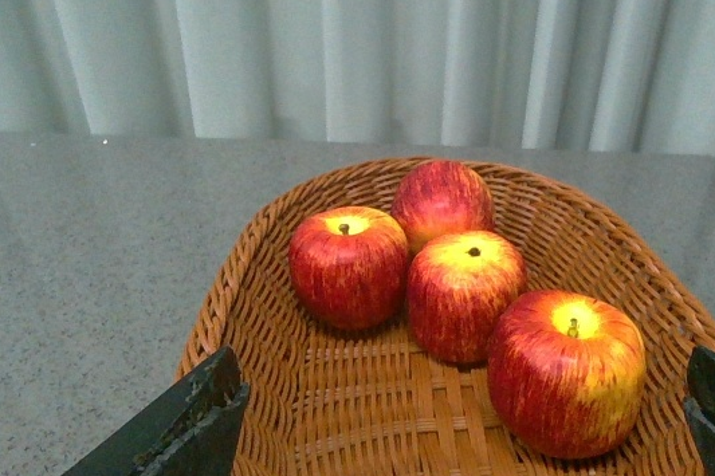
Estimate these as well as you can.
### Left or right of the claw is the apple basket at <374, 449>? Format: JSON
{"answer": "left"}

